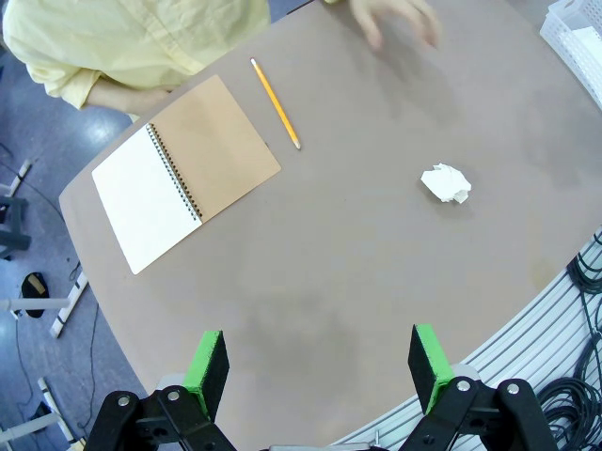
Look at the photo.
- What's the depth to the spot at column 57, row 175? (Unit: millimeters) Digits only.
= 1564
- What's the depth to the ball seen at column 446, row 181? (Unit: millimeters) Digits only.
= 408
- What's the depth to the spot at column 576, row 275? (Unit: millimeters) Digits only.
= 496
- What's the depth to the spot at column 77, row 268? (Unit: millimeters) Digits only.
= 1477
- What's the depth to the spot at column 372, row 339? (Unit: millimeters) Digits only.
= 429
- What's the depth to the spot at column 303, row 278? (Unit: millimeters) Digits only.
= 452
